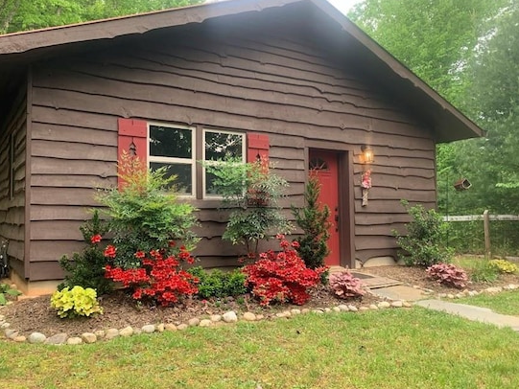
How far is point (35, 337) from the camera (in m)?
3.697
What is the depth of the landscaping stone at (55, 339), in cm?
368.5
